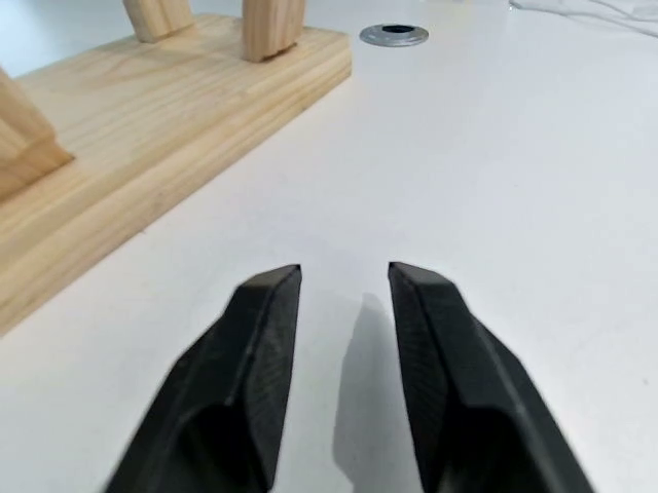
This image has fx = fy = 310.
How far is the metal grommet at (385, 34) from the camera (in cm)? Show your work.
True size ≈ 5.9 cm
Opposite edges: (360, 33), (428, 37)
Size in pixels = sqrt((428 - 360)^2 + (37 - 33)^2) = 68 px
Depth = focal length * true size / size in pixels = 310 * 5.9 / 68 = 26.9 cm
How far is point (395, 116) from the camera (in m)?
0.185
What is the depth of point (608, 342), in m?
0.095
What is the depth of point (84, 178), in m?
0.114
